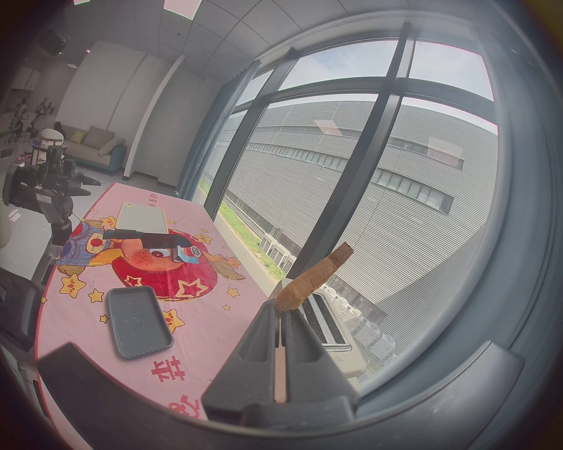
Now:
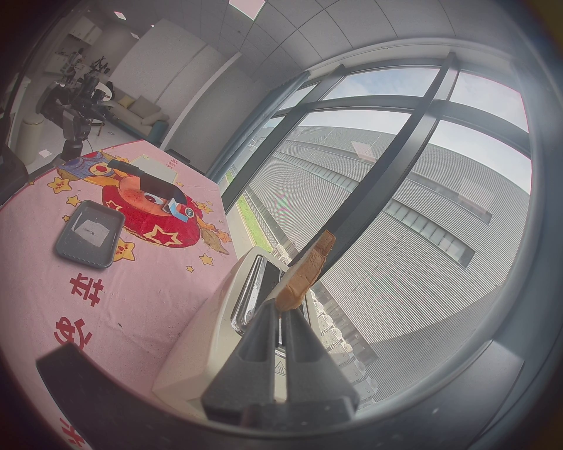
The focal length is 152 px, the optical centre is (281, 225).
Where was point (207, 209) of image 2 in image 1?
[207, 238]
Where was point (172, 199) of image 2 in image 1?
[178, 247]
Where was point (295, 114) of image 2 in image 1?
[256, 107]
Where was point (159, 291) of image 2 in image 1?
[218, 338]
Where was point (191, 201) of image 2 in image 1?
[191, 237]
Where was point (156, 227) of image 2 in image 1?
[180, 282]
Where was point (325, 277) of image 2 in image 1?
hidden
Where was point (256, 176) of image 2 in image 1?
[232, 180]
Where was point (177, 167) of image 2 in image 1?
[158, 201]
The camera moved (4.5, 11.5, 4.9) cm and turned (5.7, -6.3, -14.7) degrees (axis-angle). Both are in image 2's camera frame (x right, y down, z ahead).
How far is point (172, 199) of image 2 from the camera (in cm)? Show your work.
In image 1: (178, 247)
Lens distortion: too large to triangulate
Estimated depth ≈ 41.5 cm
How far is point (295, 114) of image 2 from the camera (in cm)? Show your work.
In image 1: (256, 107)
Lens distortion: too large to triangulate
Estimated depth ≈ 156.7 cm
